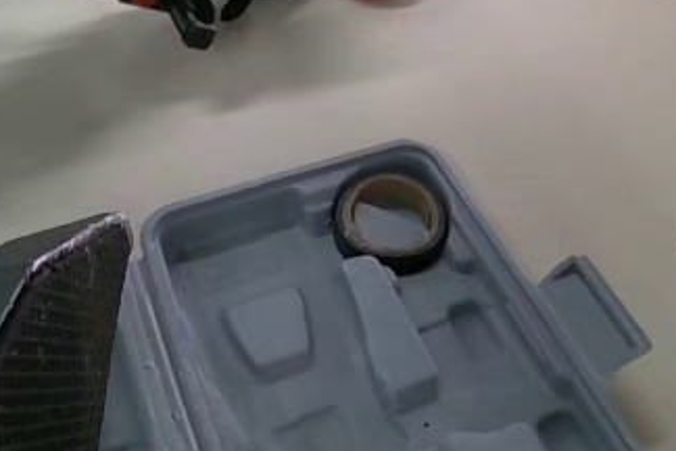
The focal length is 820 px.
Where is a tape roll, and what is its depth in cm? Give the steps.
Pixel: (391, 191)
Edge pixels: (337, 200), (447, 239)
Size in pixels = √((447 − 337)² + (239 − 200)²) = 117 px
Actual size ≈ 4.4 cm
Distance from the camera = focal length × actual size ÷ size in pixels = 820 × 4.4 ÷ 117 = 30.8 cm
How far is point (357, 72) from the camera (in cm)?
38.1
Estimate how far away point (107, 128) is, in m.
0.351
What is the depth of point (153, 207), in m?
0.323
